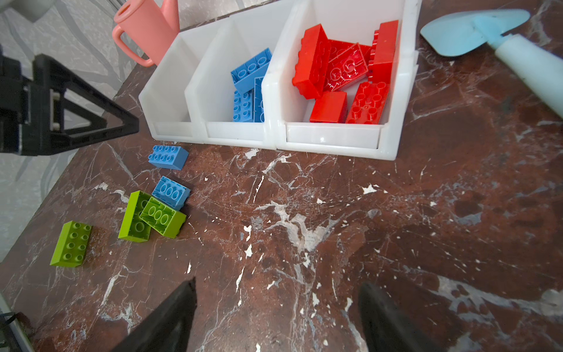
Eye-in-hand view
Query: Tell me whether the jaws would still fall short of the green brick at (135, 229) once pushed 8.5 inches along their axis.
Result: No.
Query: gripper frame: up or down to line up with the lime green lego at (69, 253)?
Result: Down.
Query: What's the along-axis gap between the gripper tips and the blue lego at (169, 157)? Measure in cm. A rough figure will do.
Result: 24 centimetres.
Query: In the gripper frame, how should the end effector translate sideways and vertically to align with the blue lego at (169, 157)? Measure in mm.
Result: Left by 165 millimetres; down by 29 millimetres.
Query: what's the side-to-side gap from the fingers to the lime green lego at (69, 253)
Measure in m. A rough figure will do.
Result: Left by 0.32 metres.
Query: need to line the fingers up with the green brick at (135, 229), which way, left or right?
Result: Left.
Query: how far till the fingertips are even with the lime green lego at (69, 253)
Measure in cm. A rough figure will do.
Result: 17 centimetres.
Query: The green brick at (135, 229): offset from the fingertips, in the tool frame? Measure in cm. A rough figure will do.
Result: Left by 19 centimetres; down by 10 centimetres; forward by 16 centimetres.
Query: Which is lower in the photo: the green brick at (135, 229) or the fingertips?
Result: The fingertips.
